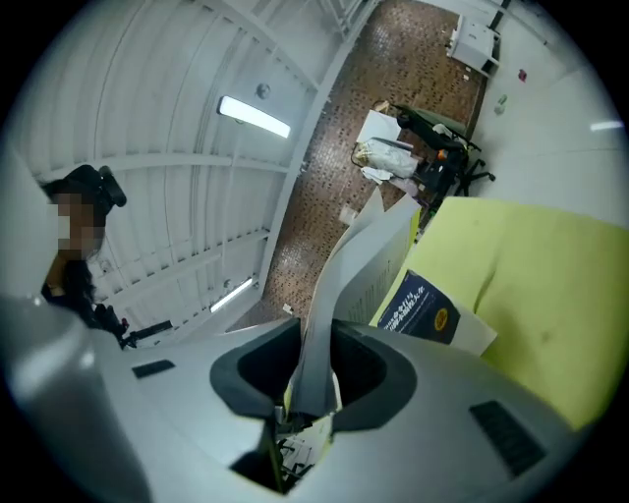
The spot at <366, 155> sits 178 cm from the camera.
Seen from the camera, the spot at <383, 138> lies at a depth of 160 cm.
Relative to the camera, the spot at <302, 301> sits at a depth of 390 cm.
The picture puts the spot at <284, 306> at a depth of 431 cm.
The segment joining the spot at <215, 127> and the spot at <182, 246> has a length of 168 cm.
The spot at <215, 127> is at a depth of 130 cm.
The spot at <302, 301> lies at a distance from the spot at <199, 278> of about 254 cm.
